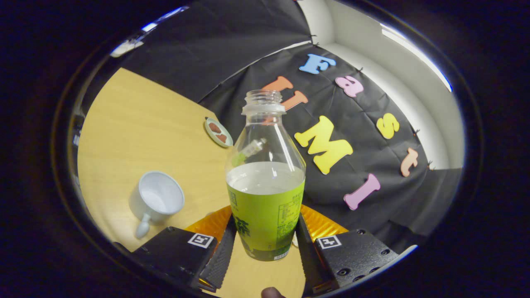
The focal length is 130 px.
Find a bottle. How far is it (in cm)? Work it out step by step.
Pixel: (266, 164)
Edge pixels: (225, 173), (304, 177)
Apparent size = sqrt((304 - 225)**2 + (177 - 173)**2) = 79 px
Real size ~ 5.8 cm
Depth = focal length * real size / apparent size = 130 * 5.8 / 79 = 9.5 cm
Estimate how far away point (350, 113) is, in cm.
80.9
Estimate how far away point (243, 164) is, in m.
0.09
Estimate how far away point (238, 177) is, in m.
0.09
